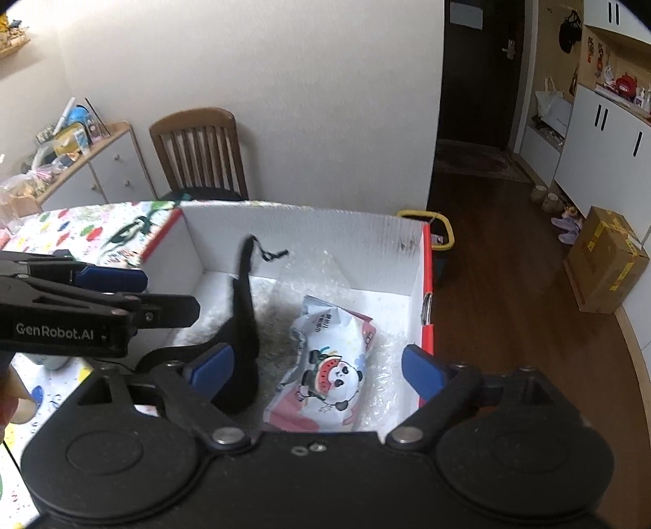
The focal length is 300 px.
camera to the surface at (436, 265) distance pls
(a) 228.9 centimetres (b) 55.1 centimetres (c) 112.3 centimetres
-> (c)
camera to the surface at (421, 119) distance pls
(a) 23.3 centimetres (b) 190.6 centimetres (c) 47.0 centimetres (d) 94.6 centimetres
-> (d)
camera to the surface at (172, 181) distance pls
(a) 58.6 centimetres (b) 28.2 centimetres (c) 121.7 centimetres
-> (c)
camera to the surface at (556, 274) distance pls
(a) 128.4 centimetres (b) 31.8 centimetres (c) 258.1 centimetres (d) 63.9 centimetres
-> (a)
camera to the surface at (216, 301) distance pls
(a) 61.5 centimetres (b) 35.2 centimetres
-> (b)
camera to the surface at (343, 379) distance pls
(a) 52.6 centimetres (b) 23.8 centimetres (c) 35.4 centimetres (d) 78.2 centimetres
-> (b)
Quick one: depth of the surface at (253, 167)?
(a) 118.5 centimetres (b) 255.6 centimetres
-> (a)
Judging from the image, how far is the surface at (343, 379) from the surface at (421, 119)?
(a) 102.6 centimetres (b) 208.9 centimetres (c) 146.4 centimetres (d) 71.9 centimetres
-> (a)
